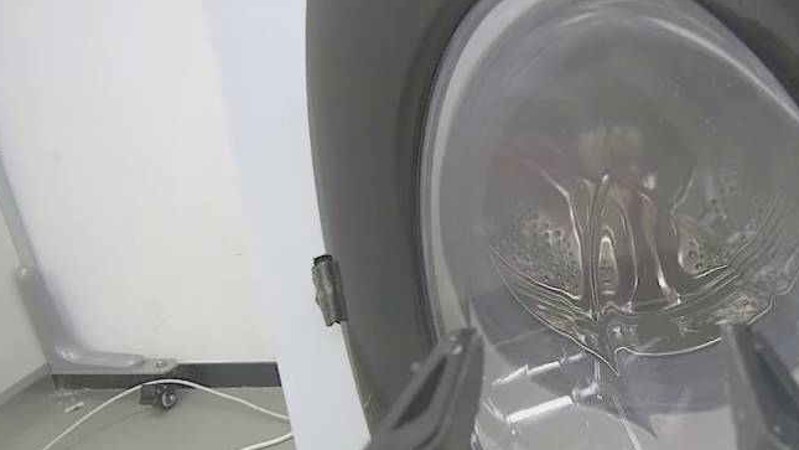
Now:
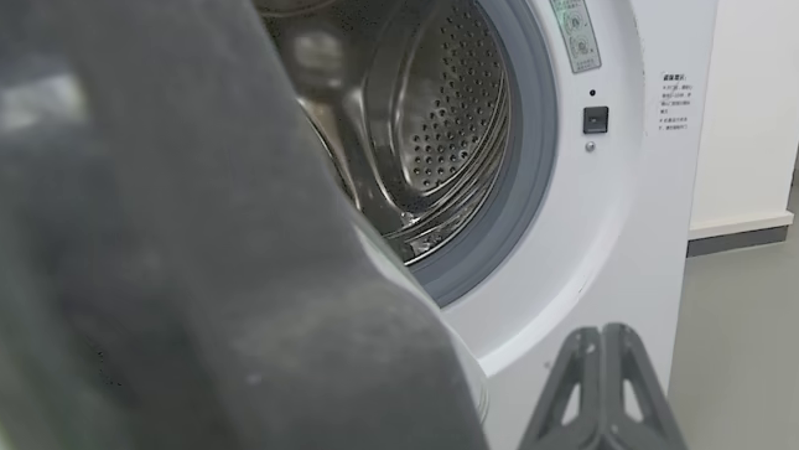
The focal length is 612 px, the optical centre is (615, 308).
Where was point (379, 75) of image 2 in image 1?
[674, 166]
